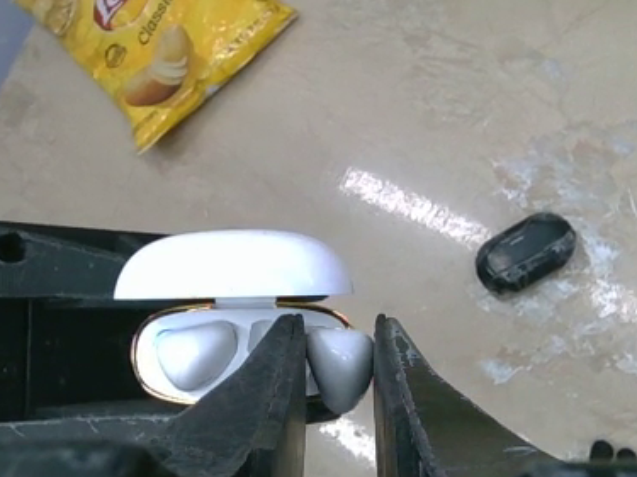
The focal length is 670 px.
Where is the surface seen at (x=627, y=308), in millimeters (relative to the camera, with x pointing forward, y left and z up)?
(411, -195, -44)

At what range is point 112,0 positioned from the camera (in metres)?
0.602

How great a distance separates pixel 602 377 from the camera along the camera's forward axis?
408 mm

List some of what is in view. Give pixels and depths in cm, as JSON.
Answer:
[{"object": "white earbud", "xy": [342, 364], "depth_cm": 13.3}]

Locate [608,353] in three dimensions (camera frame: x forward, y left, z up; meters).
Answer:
(0.409, -0.182, -0.073)

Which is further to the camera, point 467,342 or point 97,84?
point 97,84

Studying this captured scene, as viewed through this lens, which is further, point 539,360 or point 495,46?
point 495,46

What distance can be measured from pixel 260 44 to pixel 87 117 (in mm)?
185

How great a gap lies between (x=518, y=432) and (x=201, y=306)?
0.323 metres

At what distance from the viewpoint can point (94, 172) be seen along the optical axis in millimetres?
601

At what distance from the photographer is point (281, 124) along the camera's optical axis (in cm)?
53.8

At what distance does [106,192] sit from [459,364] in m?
0.339

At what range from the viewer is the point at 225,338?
0.500 ft

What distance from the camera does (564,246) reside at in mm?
414

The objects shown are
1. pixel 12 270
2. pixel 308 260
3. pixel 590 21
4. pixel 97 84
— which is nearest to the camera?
pixel 308 260

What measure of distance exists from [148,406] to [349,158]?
360 mm

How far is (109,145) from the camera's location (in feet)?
1.971

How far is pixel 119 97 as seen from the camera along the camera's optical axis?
57.7 cm
